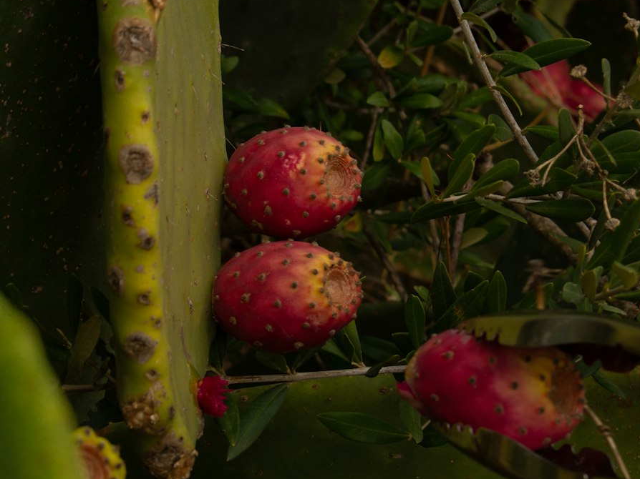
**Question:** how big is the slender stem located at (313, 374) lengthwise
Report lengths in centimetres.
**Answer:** 8 cm

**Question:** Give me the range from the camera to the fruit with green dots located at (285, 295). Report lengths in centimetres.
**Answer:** 66 cm

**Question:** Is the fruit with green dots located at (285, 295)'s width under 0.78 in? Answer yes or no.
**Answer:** no

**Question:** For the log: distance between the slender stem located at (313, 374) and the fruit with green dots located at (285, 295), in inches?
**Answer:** 2 in

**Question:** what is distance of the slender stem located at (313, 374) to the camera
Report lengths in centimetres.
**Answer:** 70 cm

